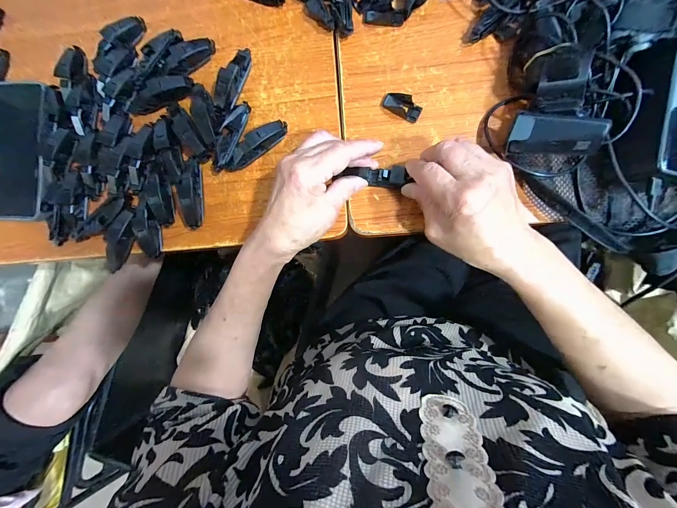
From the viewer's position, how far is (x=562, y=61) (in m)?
0.25

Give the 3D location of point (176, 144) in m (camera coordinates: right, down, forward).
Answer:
(-0.184, -0.124, 0.324)

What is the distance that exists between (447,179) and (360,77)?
0.570ft

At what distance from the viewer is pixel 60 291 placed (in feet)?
1.83

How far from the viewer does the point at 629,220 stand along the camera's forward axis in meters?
0.28

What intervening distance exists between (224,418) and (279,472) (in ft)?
0.34

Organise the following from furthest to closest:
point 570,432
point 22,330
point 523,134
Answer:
point 22,330 > point 523,134 > point 570,432

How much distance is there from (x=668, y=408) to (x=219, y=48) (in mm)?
562

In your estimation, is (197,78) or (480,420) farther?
(197,78)

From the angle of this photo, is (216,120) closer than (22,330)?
Yes

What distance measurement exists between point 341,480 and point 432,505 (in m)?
0.05

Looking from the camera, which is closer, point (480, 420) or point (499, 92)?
point (480, 420)

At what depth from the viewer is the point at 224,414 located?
0.27m

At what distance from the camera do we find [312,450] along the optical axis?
7.55 inches

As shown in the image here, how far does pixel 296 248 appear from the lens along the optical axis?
0.900 feet

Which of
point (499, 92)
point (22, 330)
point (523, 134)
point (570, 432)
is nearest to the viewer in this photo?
point (570, 432)

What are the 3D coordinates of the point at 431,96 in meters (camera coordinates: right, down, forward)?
(0.102, -0.172, 0.312)

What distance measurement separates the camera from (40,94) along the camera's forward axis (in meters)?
0.34

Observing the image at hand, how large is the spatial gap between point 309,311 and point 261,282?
0.45m

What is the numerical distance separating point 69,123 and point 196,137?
159 mm

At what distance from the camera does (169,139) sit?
323 mm

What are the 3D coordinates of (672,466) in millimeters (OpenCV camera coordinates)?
(242, 153, 206)

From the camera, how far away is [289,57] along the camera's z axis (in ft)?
1.08
